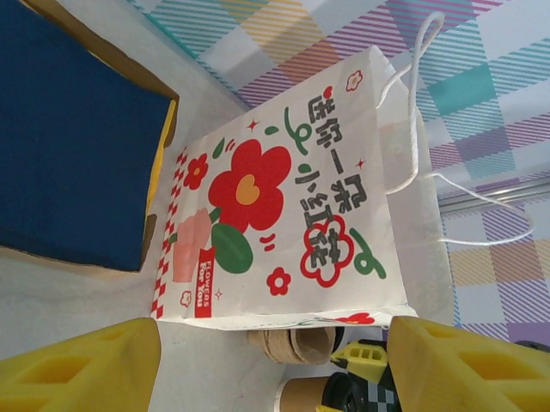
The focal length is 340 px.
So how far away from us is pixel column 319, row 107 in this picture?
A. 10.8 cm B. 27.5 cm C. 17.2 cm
B
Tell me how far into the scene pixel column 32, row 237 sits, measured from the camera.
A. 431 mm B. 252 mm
B
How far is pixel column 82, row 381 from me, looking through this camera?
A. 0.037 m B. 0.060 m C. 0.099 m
B
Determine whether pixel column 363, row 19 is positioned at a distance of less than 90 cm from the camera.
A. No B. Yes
B
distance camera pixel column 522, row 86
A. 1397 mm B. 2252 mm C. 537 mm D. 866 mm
C
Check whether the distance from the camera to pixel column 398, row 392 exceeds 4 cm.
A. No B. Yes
B
